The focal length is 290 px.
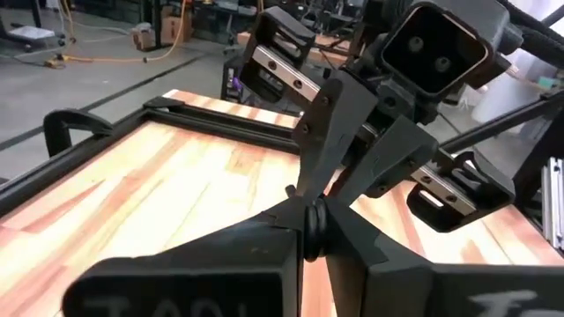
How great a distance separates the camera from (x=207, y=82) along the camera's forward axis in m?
3.408

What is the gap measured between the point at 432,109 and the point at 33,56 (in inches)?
159.60

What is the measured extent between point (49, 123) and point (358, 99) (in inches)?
19.25

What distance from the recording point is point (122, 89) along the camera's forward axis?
9.052 ft

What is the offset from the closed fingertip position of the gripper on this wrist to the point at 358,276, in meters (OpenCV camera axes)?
(0.006, 0.006, -0.048)

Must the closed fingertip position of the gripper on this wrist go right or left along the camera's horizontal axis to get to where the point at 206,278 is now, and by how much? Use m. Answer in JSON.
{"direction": "left", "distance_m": 0.020}

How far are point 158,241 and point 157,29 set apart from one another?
4811 mm

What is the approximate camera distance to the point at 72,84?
264.3cm

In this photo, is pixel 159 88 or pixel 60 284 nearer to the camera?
pixel 60 284

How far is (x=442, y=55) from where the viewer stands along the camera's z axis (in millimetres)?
155

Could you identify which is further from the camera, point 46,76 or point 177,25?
point 177,25

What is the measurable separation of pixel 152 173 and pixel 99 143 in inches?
3.99

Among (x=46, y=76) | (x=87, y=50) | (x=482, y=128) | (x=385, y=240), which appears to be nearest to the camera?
(x=385, y=240)

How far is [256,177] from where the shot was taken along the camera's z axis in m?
0.460

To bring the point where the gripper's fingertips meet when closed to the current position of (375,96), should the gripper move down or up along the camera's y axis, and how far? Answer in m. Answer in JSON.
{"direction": "up", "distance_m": 0.055}

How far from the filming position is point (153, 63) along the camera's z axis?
3610 millimetres

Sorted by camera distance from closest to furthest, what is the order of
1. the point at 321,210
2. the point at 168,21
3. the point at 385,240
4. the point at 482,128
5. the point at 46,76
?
the point at 385,240 < the point at 321,210 < the point at 482,128 < the point at 46,76 < the point at 168,21

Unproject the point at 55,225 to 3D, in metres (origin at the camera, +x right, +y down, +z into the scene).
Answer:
(-0.249, 0.070, 0.307)

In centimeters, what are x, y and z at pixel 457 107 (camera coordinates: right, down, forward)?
(243.0, -75.1, 398.0)

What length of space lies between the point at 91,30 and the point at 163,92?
2.688 m

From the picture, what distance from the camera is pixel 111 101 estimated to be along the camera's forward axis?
2493mm

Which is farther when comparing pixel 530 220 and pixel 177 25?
pixel 177 25

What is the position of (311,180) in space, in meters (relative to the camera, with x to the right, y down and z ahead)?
(0.012, 0.009, 0.134)

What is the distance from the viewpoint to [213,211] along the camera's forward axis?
373 millimetres

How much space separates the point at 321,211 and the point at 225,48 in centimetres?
521.6

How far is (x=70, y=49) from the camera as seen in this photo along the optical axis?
344.7 cm

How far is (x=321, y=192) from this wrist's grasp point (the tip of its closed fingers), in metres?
0.024
